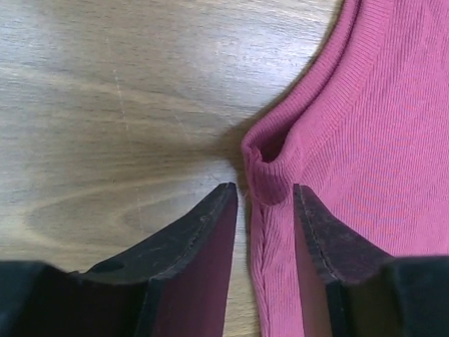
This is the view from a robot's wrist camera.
**Question:** Quick check: fingertips to the red ribbed cloth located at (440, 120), along the approach axis, how far, in cm?
**Answer:** I'd say 6.6 cm.

**Question:** Compute the lateral displacement of the red ribbed cloth from the center of the fingertips. Answer in cm.
**Answer:** Approximately 9.5 cm right.

